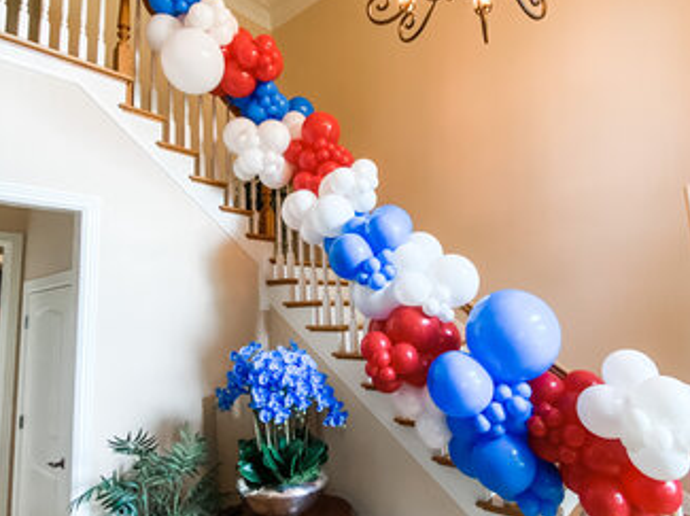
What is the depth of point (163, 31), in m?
2.801
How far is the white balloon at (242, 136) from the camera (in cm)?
303.8
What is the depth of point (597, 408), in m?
1.613
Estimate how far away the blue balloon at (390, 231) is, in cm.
228.5
